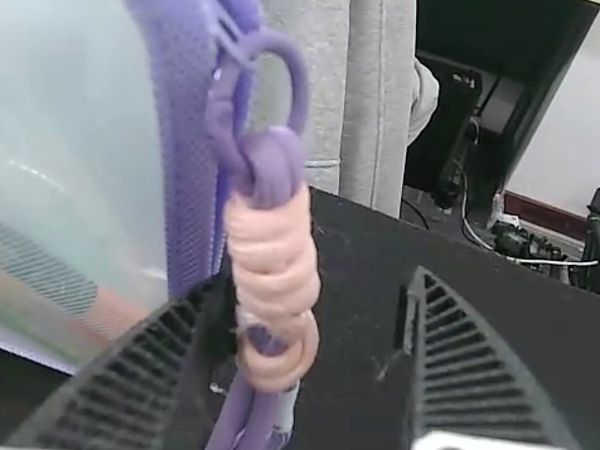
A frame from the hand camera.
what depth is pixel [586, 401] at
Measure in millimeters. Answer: 281 millimeters, roughly.
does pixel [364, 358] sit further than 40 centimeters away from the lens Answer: Nope.
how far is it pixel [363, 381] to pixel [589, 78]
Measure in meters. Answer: Roughly 1.533 meters in a straight line.
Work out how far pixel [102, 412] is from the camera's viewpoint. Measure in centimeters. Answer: The depth is 8.9 centimeters.
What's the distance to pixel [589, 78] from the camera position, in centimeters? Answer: Estimated at 152.8 centimeters.
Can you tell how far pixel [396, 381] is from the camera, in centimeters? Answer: Depth: 26.8 centimeters.
